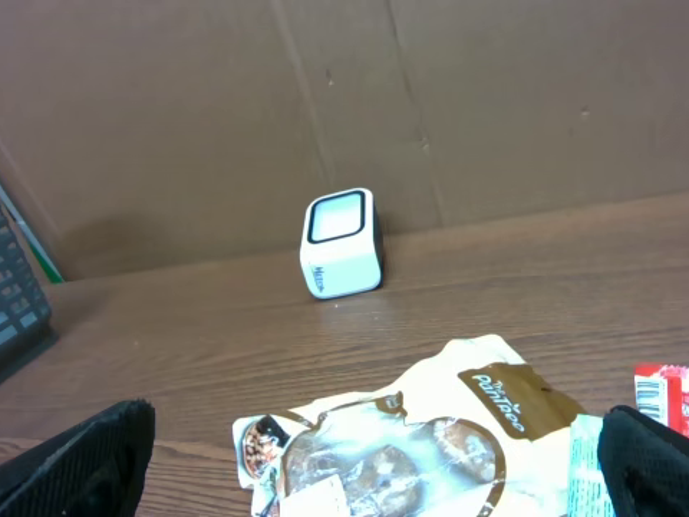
The surface at (121, 244) — depth?
Options: 901 millimetres | 1581 millimetres | 513 millimetres
901 millimetres
the surface at (399, 455) vs the surface at (150, 82), which is further away
Options: the surface at (150, 82) | the surface at (399, 455)
the surface at (150, 82)
Straight-line distance, the surface at (5, 135) to the surface at (150, 82)?
Options: 658 millimetres | 360 millimetres | 197 millimetres | 1201 millimetres
360 millimetres
How far does the surface at (472, 142) sit from the surface at (399, 455)?
Options: 1911 millimetres | 1143 millimetres | 684 millimetres | 409 millimetres
409 millimetres
camera to the surface at (363, 50) distance pls
Options: 566 millimetres | 948 millimetres
566 millimetres
what depth is the surface at (5, 135) at
Options: 868 millimetres | 3713 millimetres | 1795 millimetres
868 millimetres
Please tell me whether the surface at (472, 142) or the surface at (46, 434) is farther from the camera.
Options: the surface at (472, 142) | the surface at (46, 434)
the surface at (472, 142)
I'd like to know the distance between the surface at (363, 50) and the surface at (46, 434).
Options: 542 millimetres | 298 millimetres
542 millimetres
